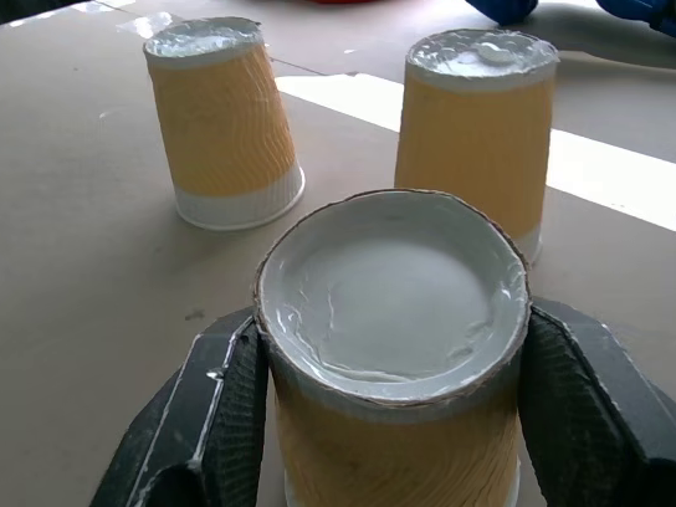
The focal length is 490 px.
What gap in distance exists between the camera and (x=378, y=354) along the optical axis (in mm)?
86

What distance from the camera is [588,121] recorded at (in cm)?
30.1

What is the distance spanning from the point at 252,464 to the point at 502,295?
0.177 ft

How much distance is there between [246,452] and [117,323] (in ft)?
0.492

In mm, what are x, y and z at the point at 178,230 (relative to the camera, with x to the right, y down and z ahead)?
(-83, -12, 254)

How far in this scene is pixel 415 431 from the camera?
80 millimetres

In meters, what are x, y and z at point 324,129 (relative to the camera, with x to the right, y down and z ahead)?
(-0.008, -0.082, 0.325)

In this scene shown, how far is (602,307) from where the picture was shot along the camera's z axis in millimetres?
192

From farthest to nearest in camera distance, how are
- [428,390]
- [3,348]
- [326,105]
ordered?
1. [326,105]
2. [3,348]
3. [428,390]

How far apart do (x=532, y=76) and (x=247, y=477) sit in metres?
0.164

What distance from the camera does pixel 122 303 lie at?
0.709ft

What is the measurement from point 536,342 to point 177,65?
0.196m

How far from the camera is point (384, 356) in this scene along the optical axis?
0.281 feet

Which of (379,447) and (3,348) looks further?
(3,348)

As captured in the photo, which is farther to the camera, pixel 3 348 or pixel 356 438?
pixel 3 348

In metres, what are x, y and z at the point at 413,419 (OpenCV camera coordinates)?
(0.012, 0.027, 0.078)

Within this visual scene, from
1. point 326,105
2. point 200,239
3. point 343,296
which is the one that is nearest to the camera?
point 343,296

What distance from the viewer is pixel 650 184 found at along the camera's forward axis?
249 mm

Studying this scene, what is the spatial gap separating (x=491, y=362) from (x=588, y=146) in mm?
249

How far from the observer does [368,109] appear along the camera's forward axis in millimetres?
342

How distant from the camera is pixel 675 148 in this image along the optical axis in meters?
0.272

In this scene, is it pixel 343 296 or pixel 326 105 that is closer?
pixel 343 296

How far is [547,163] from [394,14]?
0.363m
